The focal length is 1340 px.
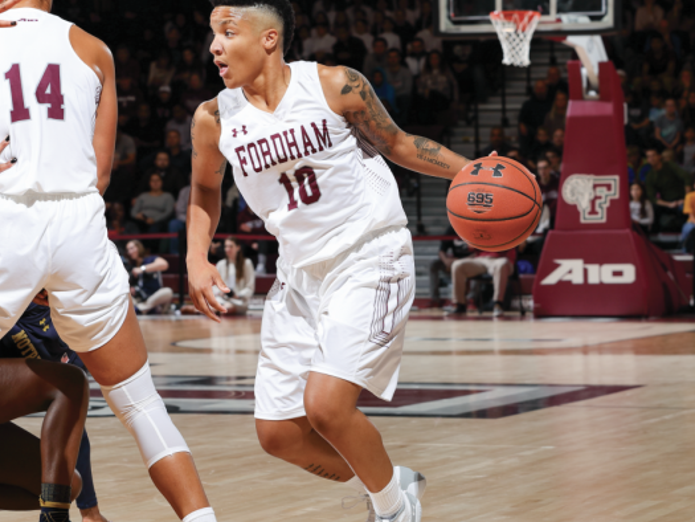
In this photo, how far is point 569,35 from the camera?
15.4 meters

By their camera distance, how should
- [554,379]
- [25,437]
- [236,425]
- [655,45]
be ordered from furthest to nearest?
[655,45] > [554,379] > [236,425] > [25,437]

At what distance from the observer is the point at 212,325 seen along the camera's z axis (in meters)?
16.0

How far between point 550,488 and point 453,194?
68.0 inches

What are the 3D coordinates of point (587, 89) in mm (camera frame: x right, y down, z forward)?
(2835, -2030, 15932)

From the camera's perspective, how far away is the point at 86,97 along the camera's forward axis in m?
3.89

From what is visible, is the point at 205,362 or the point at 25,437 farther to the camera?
the point at 205,362

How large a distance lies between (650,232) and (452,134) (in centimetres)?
442

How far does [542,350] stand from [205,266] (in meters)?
8.19

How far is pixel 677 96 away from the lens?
20208 mm

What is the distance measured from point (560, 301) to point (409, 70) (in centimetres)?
646

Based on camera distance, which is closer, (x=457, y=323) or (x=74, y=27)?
(x=74, y=27)

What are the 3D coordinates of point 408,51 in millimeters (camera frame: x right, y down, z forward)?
(1008, -3478, 22198)

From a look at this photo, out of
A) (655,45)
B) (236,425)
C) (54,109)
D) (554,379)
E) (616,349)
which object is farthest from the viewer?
(655,45)

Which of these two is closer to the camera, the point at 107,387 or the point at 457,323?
the point at 107,387

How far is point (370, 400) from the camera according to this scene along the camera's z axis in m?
8.62

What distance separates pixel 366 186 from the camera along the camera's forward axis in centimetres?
424

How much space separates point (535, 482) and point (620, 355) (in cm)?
607

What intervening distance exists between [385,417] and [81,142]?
4238 mm

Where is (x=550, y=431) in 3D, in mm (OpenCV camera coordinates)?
(1080, 908, 7196)

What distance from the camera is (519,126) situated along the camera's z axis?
19682 millimetres

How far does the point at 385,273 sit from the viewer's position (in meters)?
4.12

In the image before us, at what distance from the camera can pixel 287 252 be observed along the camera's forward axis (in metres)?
4.23
